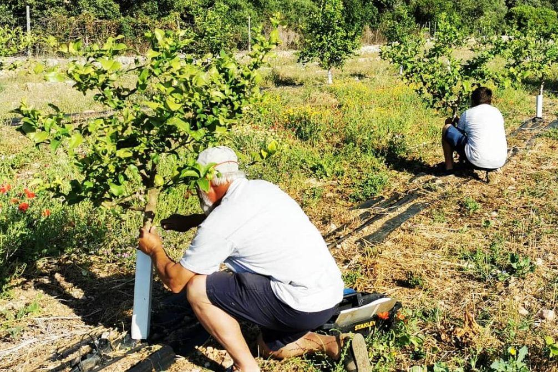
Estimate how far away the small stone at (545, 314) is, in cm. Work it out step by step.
Edges: (537, 314), (555, 316)
Real size ≈ 11.8 cm
Size in pixels = √((555 - 537)² + (316 - 314)²) = 18 px
Focal length ≈ 520 px
Distance = focal length · real size / size in pixels = 520 · 11.8 / 18 = 340.9 cm
